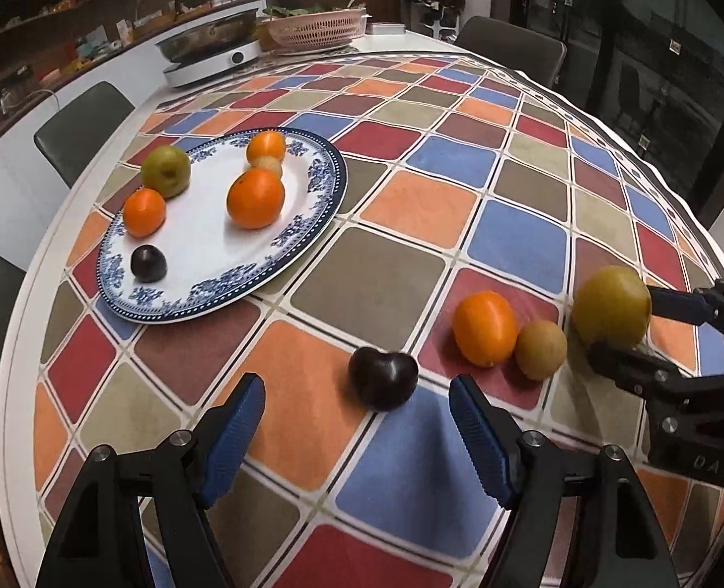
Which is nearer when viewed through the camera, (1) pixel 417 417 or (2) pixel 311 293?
(1) pixel 417 417

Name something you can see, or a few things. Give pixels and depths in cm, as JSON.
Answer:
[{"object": "big yellow pear", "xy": [611, 307], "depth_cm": 11.1}, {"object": "dark plum", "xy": [383, 377], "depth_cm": 11.5}, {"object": "small brown fruit", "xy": [541, 349], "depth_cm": 11.8}, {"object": "blue-patterned plate", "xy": [305, 239], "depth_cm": 16.8}]

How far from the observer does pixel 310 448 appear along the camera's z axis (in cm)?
12.0

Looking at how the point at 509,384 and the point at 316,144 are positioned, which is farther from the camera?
the point at 316,144

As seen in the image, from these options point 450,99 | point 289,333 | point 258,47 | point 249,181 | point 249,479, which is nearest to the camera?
point 249,479

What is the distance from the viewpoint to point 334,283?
0.168 metres

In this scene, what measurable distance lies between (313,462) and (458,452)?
0.208ft

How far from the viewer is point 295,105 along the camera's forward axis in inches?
12.73

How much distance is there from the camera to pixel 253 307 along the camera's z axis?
0.530 feet

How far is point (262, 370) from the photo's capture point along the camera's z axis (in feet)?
0.464

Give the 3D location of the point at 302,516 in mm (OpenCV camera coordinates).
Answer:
(-25, 94, 103)

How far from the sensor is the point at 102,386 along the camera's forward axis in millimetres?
134

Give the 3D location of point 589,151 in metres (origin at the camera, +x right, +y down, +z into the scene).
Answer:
(0.282, -0.178, 0.268)

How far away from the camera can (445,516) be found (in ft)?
0.329

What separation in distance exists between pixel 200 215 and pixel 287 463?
187mm

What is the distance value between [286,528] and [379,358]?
8.7cm

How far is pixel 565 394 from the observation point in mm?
125

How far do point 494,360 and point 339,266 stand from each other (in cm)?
9.9
